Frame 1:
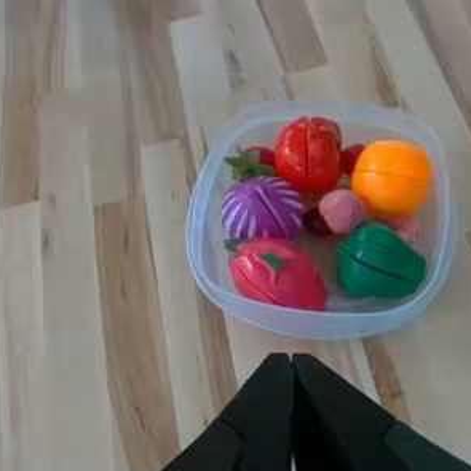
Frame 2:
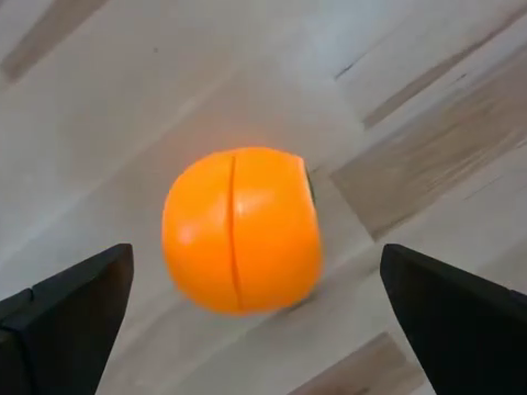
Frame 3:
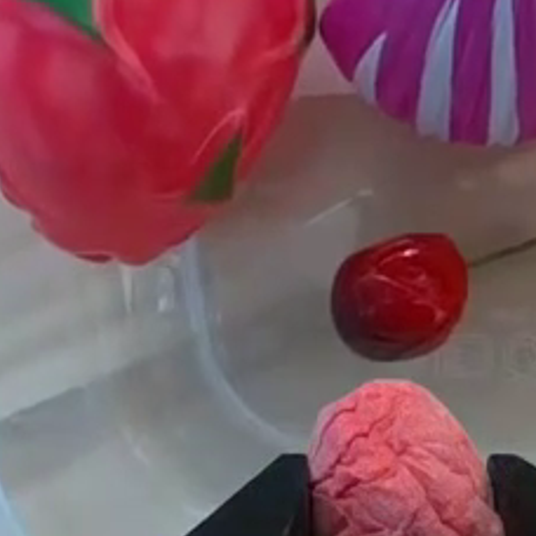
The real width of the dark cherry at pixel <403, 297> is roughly 0.021 metres.
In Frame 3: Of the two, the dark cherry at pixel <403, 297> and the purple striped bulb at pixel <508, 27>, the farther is the dark cherry.
